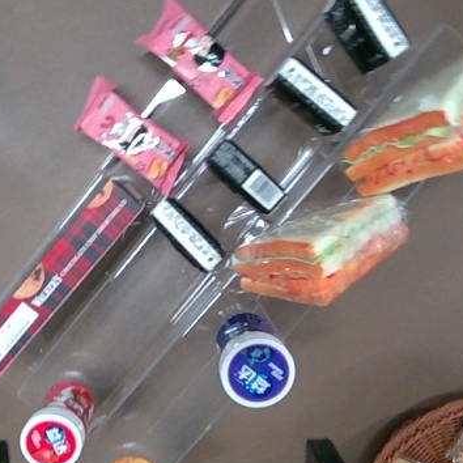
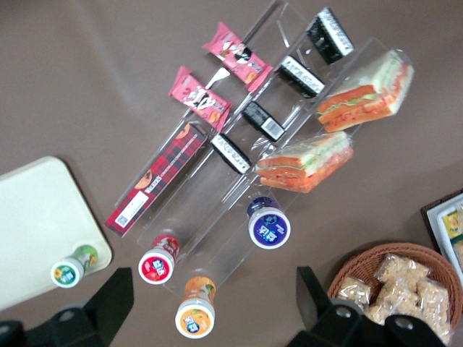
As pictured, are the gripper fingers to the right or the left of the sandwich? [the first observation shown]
Left.
